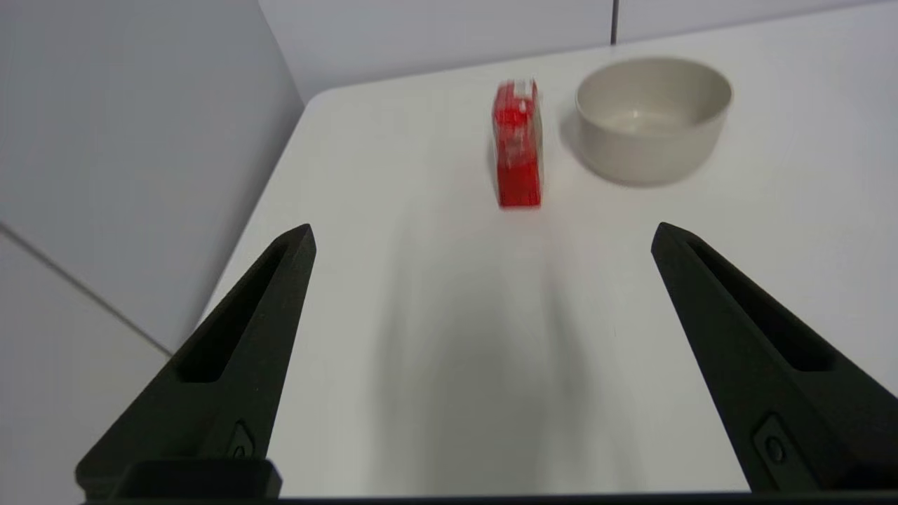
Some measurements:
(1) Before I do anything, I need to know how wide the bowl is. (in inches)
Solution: I'd put it at 3.8 inches.
